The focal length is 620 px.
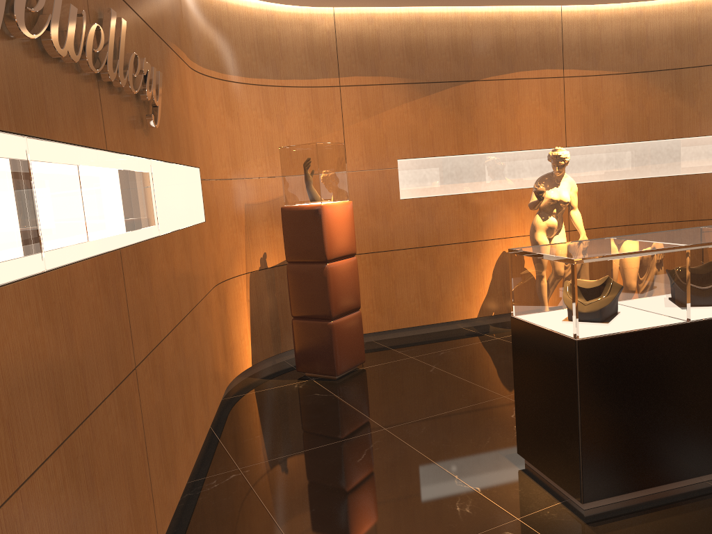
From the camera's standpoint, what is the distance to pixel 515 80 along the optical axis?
6499 mm

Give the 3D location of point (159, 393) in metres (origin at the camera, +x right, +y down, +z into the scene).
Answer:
(-0.95, 0.61, 2.97)

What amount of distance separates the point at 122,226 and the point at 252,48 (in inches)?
133

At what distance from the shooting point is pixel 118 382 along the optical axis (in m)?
2.40

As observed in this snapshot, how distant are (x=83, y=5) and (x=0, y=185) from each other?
110 centimetres

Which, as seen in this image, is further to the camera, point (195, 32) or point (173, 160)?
point (195, 32)

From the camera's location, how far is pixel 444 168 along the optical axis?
6.41 meters

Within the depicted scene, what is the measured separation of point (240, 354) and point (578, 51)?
477cm

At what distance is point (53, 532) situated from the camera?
1.74 metres

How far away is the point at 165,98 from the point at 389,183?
297 cm

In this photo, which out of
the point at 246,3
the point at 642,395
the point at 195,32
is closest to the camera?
the point at 642,395

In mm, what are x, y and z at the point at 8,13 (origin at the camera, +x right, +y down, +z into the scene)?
(-951, -694, 1689)

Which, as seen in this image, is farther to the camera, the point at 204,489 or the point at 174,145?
the point at 174,145

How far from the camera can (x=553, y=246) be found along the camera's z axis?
3.28m

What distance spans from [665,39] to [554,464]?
550 centimetres

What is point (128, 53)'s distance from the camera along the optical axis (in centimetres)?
284

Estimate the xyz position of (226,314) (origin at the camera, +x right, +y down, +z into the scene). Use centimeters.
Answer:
(-107, 39, 509)

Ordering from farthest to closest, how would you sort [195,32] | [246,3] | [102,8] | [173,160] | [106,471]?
[246,3], [195,32], [173,160], [102,8], [106,471]

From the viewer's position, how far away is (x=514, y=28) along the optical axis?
6.43 metres

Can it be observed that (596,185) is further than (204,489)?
Yes

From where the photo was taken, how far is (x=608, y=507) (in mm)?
2964

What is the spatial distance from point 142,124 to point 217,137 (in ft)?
6.62

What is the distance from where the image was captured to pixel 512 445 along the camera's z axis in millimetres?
3727
